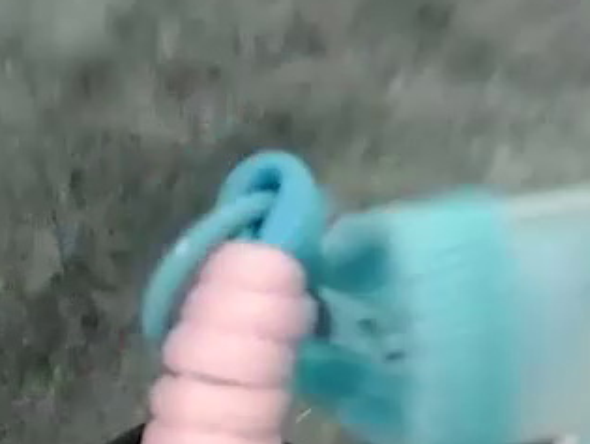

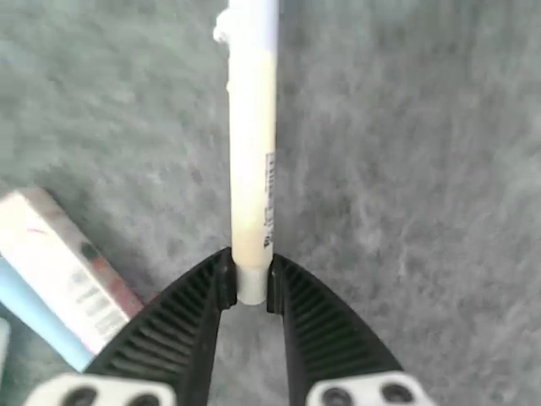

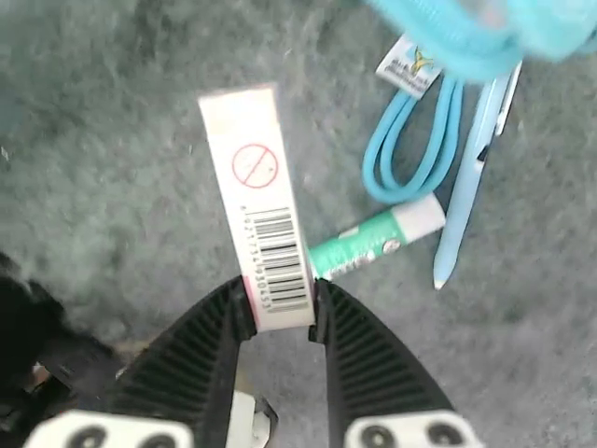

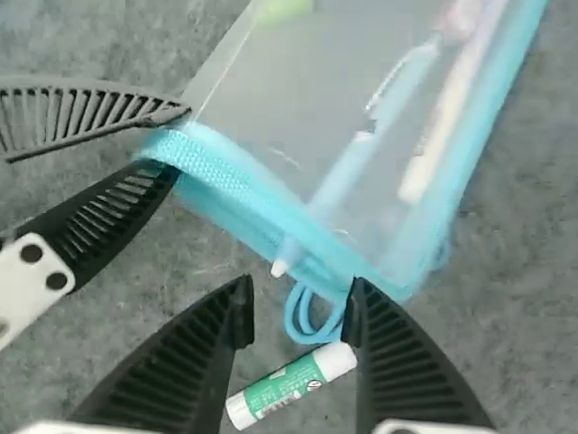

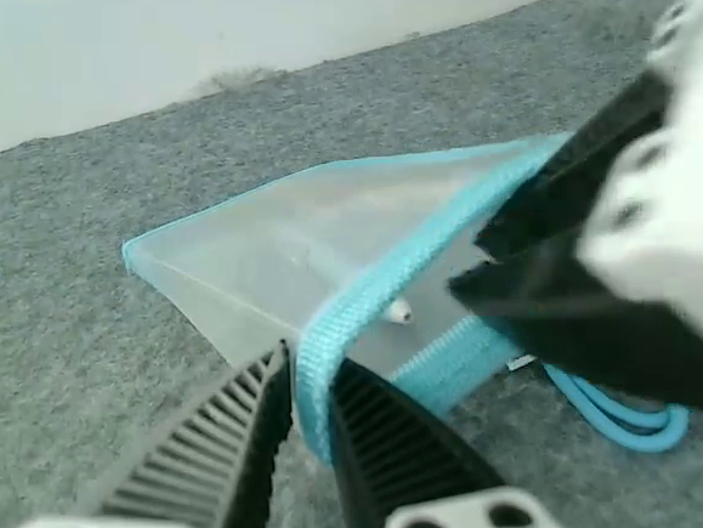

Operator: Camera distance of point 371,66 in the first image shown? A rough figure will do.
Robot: 21 cm
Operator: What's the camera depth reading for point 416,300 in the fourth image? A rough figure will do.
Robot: 28 cm
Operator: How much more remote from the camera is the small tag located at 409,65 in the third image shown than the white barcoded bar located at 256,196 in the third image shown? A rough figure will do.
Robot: 9 cm
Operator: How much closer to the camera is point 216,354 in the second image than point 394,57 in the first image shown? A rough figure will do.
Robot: 7 cm
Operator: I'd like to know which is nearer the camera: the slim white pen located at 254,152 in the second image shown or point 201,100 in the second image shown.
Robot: the slim white pen located at 254,152 in the second image shown
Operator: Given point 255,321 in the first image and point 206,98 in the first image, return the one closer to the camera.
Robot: point 255,321 in the first image
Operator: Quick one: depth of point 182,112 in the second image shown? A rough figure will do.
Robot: 12 cm
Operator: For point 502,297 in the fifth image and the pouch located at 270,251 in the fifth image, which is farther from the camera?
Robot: the pouch located at 270,251 in the fifth image
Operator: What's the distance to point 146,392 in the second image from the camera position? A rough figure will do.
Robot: 7 cm
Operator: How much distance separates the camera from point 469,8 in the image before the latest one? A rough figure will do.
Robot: 24 cm
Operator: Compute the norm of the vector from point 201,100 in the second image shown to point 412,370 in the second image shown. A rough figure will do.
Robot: 12 cm
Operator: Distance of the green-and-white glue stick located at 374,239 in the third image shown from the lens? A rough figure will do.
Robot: 21 cm
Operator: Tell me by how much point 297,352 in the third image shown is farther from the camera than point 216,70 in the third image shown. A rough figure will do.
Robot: 6 cm
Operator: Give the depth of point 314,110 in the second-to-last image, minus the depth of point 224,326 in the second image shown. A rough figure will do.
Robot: 11 cm
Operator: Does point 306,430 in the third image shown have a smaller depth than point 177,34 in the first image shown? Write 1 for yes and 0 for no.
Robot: 0
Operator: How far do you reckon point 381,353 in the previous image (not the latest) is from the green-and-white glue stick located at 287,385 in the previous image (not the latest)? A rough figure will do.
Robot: 17 cm
